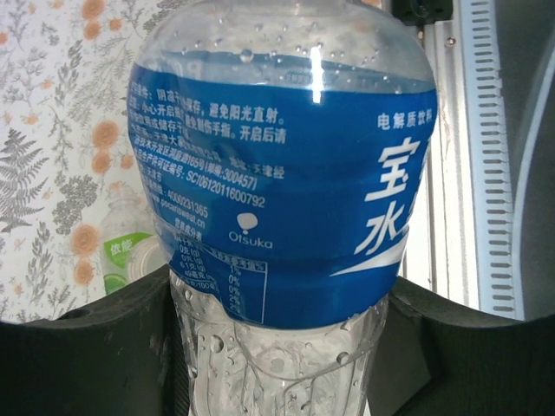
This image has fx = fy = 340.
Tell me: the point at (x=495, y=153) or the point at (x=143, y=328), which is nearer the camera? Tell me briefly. The point at (x=143, y=328) is nearer.
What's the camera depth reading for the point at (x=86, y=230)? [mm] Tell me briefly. The camera is 444 mm from the point at (x=86, y=230).
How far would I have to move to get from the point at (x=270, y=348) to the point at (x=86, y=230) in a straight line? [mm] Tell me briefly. Straight line: 438 mm.
